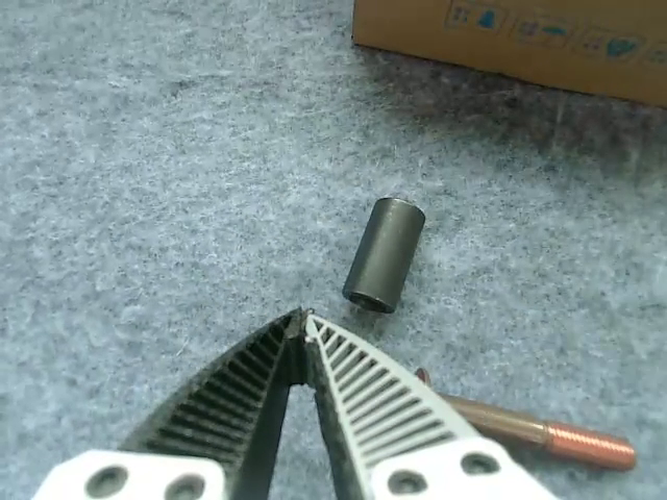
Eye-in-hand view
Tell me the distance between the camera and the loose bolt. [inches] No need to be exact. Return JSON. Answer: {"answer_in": 5}
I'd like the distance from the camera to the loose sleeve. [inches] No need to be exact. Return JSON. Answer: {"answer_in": 6}
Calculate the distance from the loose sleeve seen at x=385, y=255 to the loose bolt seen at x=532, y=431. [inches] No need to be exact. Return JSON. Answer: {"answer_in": 3}
